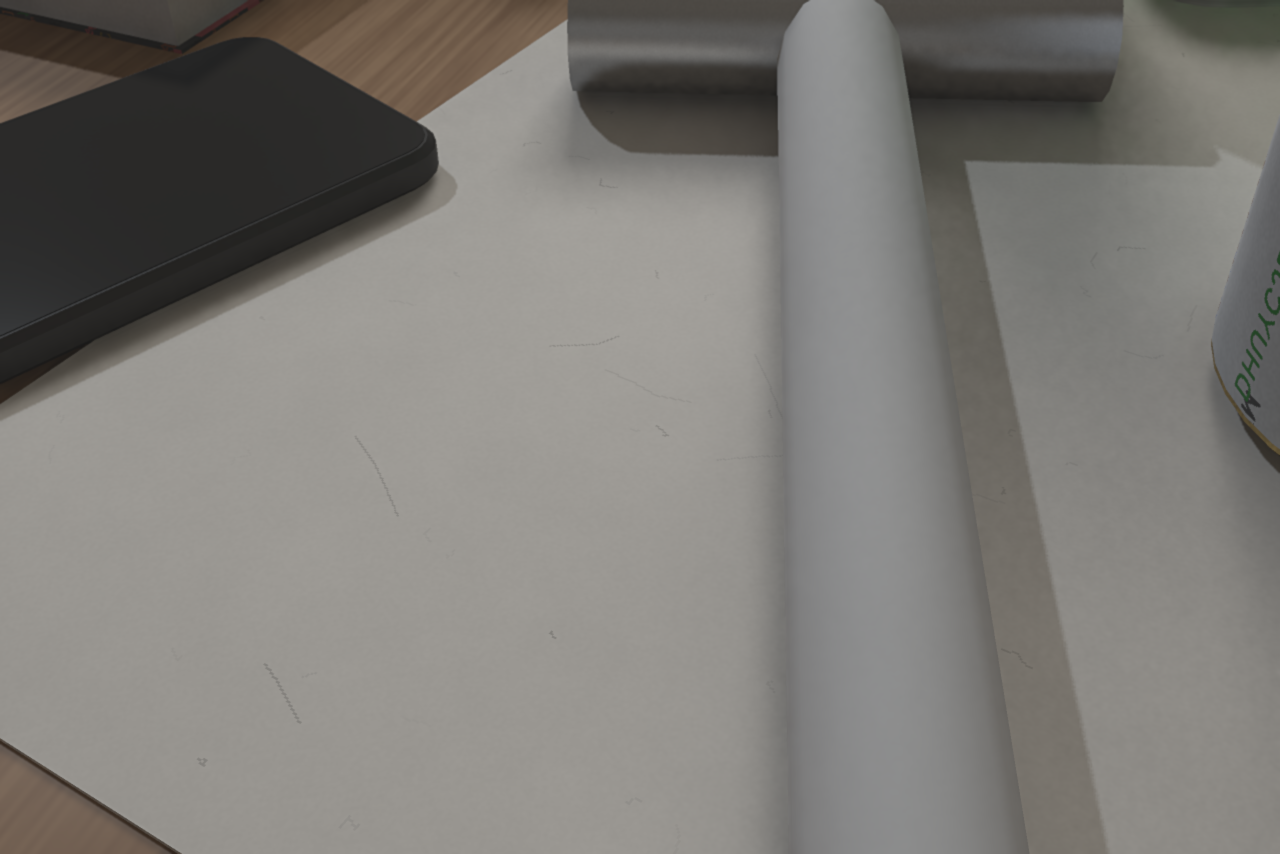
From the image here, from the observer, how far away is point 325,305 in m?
0.25

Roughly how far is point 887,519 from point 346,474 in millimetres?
86

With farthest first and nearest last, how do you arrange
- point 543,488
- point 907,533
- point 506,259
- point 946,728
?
1. point 506,259
2. point 543,488
3. point 907,533
4. point 946,728

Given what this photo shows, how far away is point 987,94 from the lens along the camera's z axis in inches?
11.46

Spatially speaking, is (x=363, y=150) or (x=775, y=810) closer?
(x=775, y=810)

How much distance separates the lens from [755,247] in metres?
0.26

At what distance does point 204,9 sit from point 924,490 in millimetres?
230

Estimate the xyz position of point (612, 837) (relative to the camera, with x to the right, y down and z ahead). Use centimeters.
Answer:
(-0.3, 4.8, 16.5)

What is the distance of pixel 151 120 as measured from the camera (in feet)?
0.92

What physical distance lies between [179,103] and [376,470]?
114mm

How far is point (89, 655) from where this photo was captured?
18.7cm

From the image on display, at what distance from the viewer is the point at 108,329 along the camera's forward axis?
23.8cm

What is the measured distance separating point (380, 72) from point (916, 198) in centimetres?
13.8

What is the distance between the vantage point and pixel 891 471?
0.574 feet

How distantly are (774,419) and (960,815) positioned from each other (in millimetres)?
93

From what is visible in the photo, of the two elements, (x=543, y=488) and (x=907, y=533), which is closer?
(x=907, y=533)

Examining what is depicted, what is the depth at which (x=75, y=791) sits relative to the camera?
0.564 feet

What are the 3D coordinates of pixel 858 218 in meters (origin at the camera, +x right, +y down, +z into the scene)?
(0.034, -0.032, 0.218)

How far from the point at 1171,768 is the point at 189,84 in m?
0.23

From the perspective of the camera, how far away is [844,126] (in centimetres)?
24.0

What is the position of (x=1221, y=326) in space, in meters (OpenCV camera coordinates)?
(0.091, -0.016, 0.222)

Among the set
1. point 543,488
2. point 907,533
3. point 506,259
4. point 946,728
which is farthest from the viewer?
point 506,259
